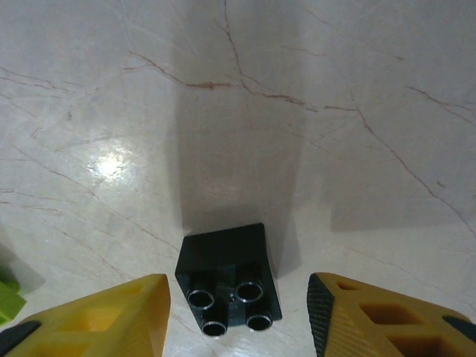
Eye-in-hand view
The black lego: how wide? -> 3.1 cm
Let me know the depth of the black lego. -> 9.8 cm
